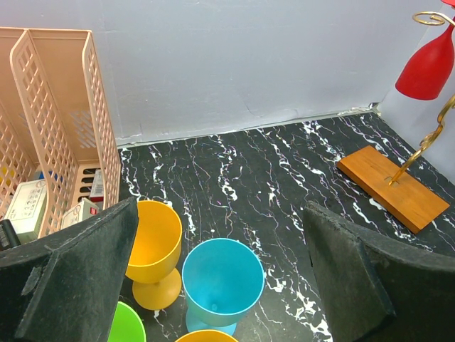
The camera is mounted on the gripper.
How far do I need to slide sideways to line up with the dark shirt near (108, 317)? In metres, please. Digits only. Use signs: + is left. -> Dark shirt not visible.
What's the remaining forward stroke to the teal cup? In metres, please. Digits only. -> 0.044
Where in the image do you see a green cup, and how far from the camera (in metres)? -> (126, 324), 0.264 m
